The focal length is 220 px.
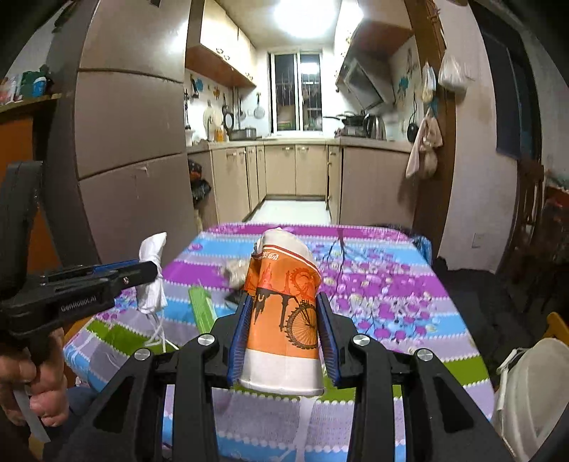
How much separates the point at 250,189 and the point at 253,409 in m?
2.145

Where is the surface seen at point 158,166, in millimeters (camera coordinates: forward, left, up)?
(708, 483, 301)

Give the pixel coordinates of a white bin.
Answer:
[533, 384]

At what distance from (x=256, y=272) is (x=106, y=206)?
2.113 ft

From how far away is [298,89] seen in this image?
266.1 cm

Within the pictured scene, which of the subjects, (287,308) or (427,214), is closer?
(287,308)

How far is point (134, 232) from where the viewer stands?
2.053 feet

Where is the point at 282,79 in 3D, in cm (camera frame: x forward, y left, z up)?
(260.6, 1.8, 246.3)

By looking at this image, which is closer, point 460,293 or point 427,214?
point 460,293

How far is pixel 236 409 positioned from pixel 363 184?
129.6 centimetres

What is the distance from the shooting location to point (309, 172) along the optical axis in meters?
2.710

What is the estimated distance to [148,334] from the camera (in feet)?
0.880

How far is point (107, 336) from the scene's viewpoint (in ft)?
0.809

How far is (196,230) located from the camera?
1.053m

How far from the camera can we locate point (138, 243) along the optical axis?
650 millimetres

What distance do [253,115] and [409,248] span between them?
3097 mm

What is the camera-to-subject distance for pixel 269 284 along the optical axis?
11.0 cm

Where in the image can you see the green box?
(203, 309)

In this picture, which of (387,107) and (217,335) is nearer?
(217,335)

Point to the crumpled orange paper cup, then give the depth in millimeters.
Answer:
[285, 313], 104 millimeters
